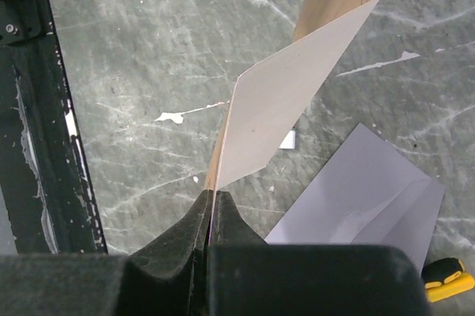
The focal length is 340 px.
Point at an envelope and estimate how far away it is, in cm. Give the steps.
Location: (368, 202)
Edge pixels: (312, 180), (421, 266)
Size in pixels = √((421 - 312)² + (266 - 180)²) = 139 px
True size ≈ 16.7 cm
Distance from the camera = focal length · true size / size in pixels = 340 · 16.7 / 139 = 40.8 cm
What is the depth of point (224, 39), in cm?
42.4
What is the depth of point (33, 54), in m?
0.441
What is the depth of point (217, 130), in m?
0.428
